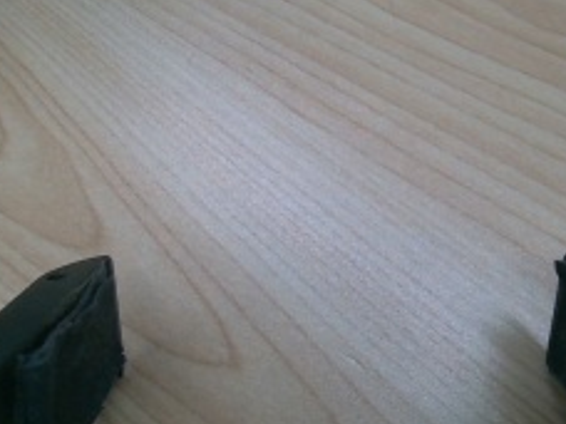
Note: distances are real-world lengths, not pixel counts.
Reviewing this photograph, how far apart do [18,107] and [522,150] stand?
142mm

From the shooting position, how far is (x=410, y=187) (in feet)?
0.465

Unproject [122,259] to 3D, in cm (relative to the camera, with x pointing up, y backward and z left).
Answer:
(-1.2, -13.0, 3.9)

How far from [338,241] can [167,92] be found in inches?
2.68

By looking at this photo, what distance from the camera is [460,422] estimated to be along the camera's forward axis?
111 millimetres

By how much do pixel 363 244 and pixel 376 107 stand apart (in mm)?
45

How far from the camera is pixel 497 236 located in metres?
0.134

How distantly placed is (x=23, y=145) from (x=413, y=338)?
115 mm

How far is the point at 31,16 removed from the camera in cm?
17.7

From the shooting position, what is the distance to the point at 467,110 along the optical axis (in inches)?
6.12

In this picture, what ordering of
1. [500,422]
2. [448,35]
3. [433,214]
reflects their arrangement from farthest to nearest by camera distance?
[448,35] > [433,214] > [500,422]

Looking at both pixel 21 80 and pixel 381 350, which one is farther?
pixel 21 80

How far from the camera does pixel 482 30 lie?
17.2 centimetres

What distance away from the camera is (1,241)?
13.4cm

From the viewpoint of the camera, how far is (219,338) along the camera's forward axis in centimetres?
12.0

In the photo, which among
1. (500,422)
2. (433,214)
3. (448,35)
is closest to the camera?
(500,422)

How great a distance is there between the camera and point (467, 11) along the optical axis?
177mm

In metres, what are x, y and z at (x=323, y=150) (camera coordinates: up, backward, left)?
(0.017, -0.148, -0.011)

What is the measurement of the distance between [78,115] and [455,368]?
120mm

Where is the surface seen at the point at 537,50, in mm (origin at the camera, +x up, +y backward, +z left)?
(50, -168, -79)

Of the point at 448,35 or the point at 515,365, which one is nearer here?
the point at 515,365

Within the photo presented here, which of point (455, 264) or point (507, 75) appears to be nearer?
point (455, 264)

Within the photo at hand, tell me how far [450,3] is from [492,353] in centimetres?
11.7
